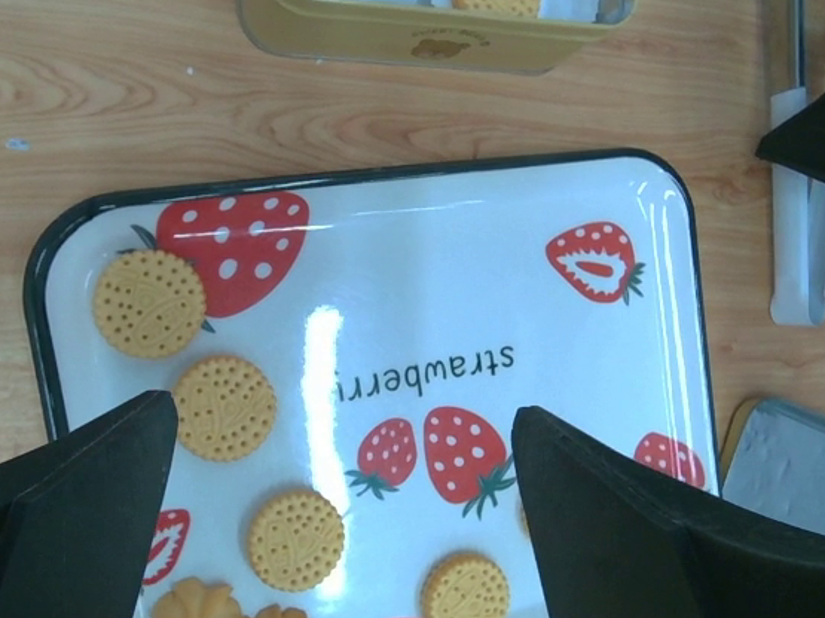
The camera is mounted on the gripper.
Tell me how far into the scene the gold tin at (295, 23) sits, measured from the camera. Tell me briefly.
The depth is 28.0 cm.
Which one's further back, the strawberry tray or the cookie at (150, 294)? Tell me briefly.
I'd go with the strawberry tray.
Say how far the strawberry tray at (440, 294) is from the cookie at (150, 294). Tell me briefly.
The distance is about 14.5 cm.
Looking at the picture, what's the actual width of the cookie at (150, 294)? Tell me briefly.
Maybe 4.7 cm.
